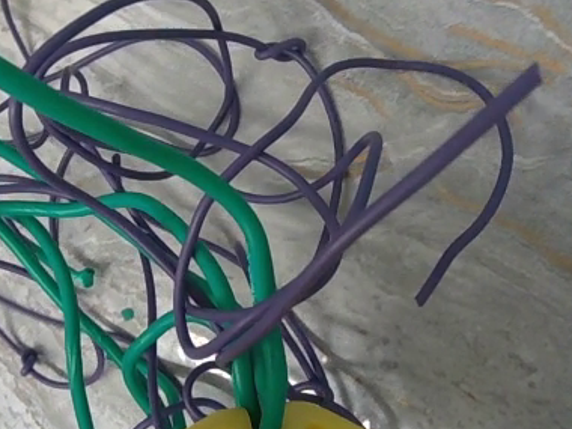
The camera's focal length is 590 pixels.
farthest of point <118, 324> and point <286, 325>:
point <118, 324>
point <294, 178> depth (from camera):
13.0 cm
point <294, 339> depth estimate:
13.1 cm
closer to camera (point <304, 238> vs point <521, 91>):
point <521, 91>
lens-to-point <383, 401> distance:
12.4 cm
